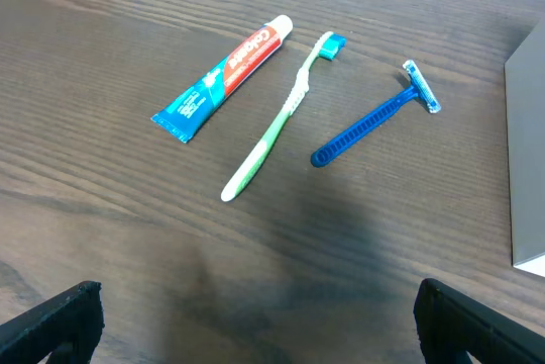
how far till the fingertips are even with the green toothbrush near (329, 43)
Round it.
~0.23 m

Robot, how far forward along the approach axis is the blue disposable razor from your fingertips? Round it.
~0.14 m

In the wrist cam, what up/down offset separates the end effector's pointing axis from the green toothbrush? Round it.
up: 0.06 m

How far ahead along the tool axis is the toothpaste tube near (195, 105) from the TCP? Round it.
~0.16 m

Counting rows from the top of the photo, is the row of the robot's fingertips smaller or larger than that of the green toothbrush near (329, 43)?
larger

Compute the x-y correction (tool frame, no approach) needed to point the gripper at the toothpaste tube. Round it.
left: 0.04 m, then up: 0.02 m

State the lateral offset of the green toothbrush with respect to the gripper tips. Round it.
right: 0.06 m

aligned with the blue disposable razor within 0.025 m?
no

